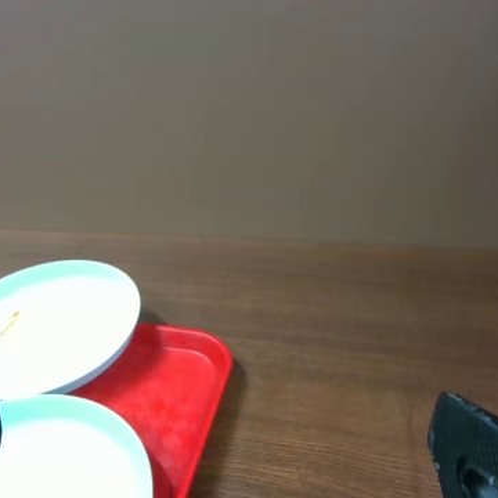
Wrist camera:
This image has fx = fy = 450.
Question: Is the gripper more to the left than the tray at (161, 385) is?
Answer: No

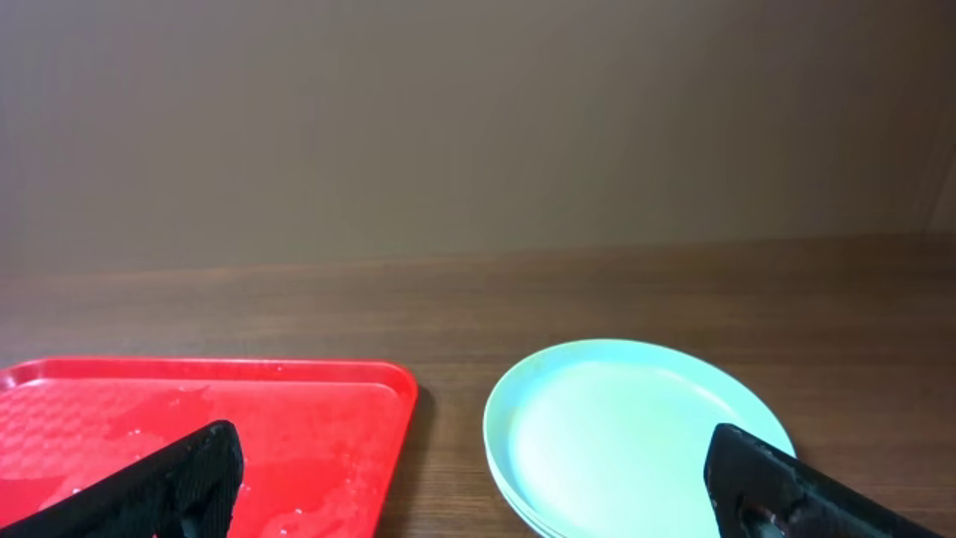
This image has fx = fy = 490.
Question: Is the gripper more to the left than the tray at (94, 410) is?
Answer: No

